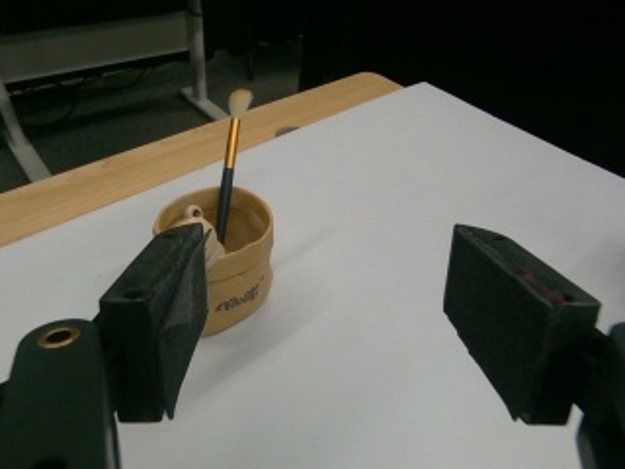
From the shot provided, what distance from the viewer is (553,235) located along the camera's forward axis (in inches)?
16.95

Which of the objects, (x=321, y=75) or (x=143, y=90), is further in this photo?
(x=143, y=90)

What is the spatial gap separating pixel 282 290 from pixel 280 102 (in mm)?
348

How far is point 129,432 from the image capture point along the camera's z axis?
0.809 feet

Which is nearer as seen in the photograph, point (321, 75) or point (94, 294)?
point (94, 294)

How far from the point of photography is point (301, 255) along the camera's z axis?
14.52 inches

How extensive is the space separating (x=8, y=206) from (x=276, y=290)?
278 mm

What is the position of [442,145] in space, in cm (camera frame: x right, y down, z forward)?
(15.7, -10.8, 52.7)

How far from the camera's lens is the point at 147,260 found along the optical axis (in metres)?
0.080

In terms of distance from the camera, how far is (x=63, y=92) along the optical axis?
1.803 m

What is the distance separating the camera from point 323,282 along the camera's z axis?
1.150 feet

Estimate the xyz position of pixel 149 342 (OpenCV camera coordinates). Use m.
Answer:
(-0.027, 0.018, 0.068)

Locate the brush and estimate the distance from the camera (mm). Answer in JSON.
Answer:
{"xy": [227, 165], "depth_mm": 285}

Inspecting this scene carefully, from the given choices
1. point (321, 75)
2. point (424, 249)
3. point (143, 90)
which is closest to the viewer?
point (424, 249)

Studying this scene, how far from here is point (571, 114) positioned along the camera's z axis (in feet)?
2.406

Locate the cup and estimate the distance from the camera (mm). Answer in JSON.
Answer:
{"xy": [233, 266], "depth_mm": 262}

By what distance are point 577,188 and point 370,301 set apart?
0.312 metres

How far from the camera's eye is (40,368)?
5.9cm

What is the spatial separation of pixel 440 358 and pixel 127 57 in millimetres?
1637
